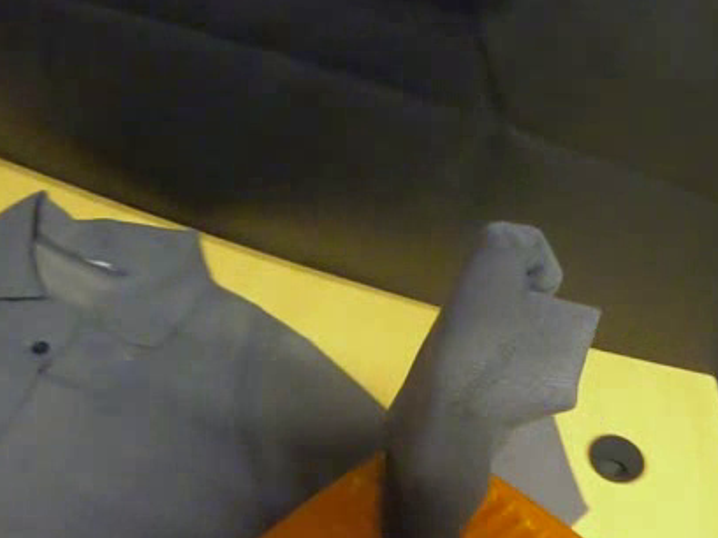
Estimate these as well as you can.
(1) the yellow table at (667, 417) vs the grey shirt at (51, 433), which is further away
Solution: The yellow table
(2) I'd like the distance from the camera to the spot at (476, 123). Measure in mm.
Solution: Roughly 336 mm
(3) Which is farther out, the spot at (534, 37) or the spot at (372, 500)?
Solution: The spot at (534, 37)
